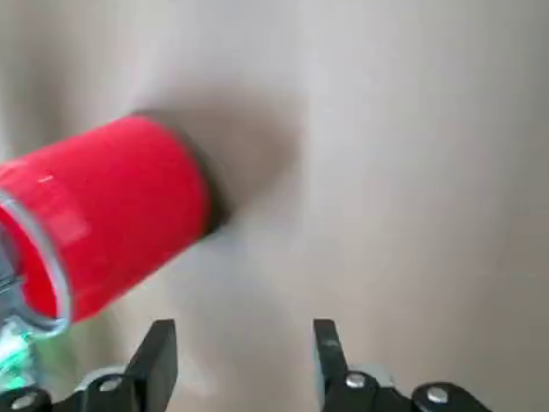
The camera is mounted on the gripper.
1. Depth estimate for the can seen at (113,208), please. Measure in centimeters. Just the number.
42.9
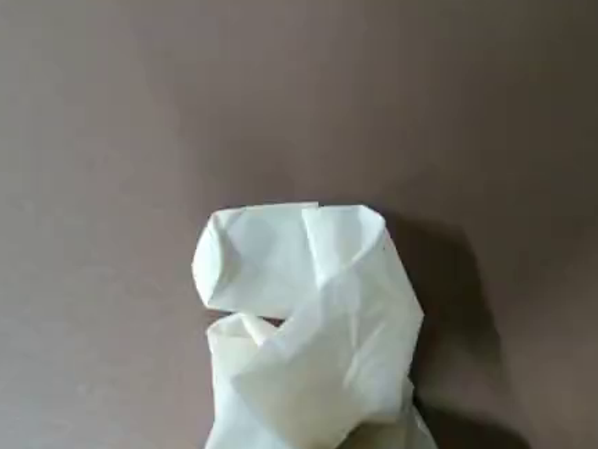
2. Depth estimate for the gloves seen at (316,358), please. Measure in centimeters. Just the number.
12.2
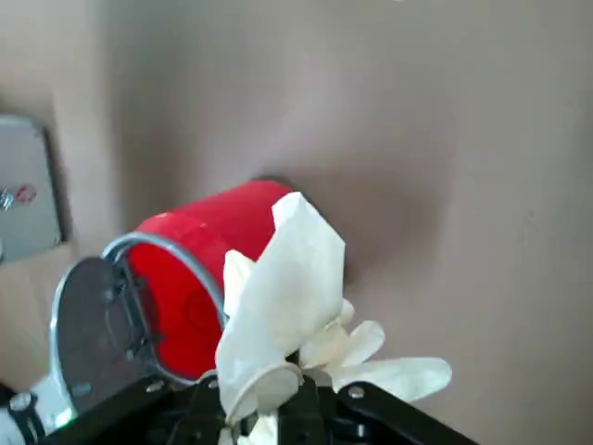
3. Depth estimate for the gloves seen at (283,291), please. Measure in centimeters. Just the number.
12.5
